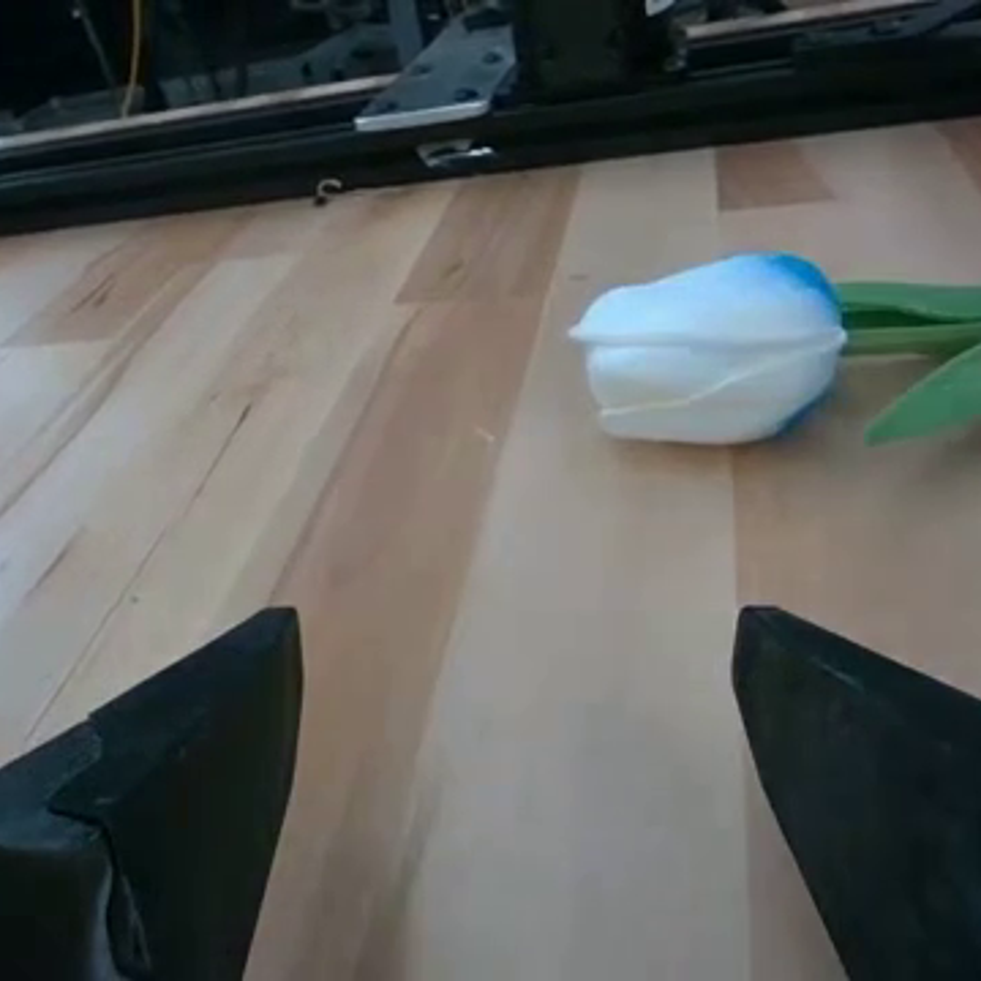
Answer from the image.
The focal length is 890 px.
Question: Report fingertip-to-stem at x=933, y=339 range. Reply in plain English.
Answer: It measures 0.112 m.

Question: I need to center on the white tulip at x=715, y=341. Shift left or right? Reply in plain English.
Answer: Looks like right.

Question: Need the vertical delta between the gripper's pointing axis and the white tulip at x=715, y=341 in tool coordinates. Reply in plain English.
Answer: 0.029 m up in the wrist view.

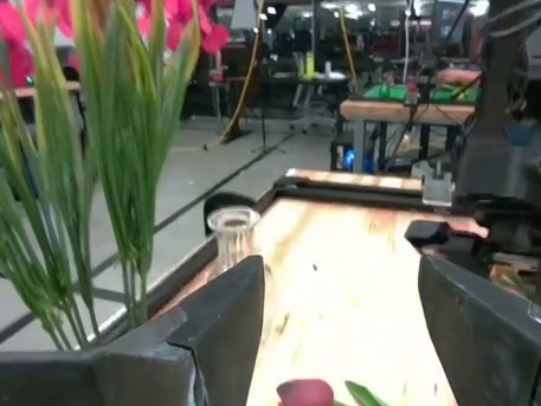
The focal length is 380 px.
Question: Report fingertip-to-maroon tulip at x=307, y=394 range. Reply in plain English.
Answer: It measures 0.237 m.

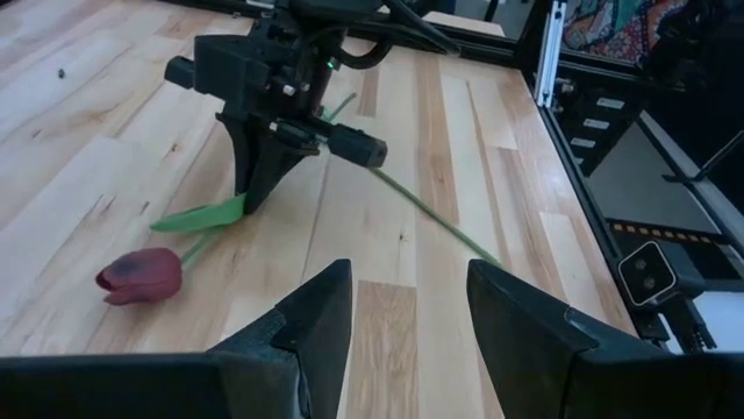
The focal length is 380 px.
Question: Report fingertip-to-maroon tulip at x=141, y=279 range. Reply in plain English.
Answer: It measures 0.205 m.

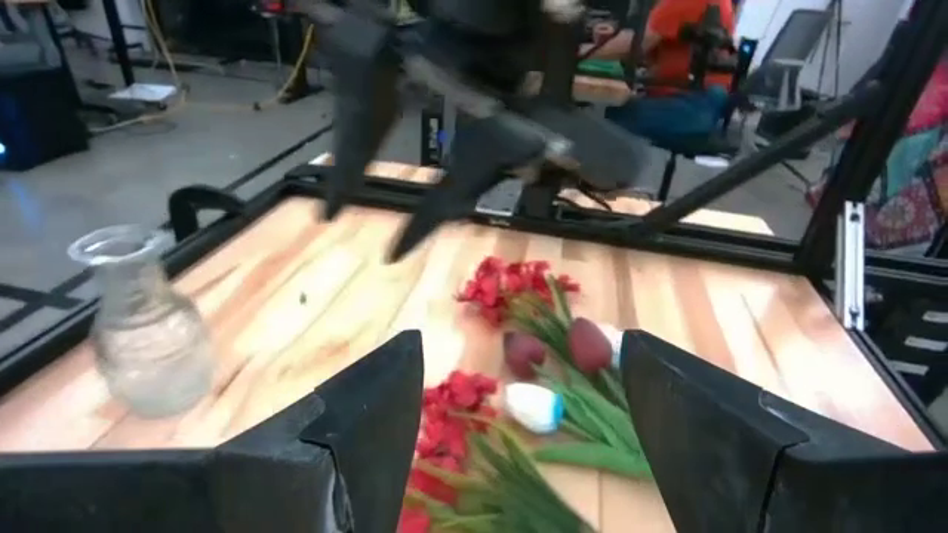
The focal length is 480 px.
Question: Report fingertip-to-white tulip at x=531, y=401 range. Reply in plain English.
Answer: It measures 0.266 m.

